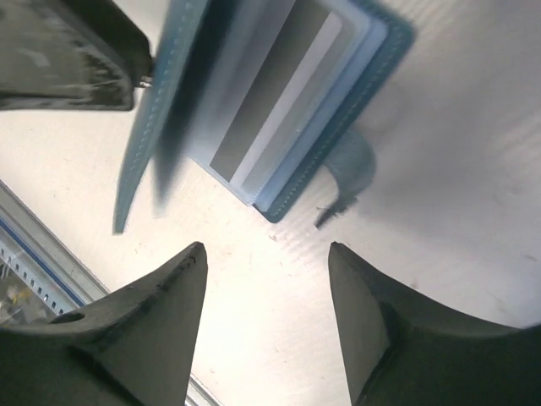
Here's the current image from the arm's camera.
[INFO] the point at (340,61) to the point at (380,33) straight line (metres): 0.017
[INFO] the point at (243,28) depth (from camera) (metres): 0.151
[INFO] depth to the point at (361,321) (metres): 0.098
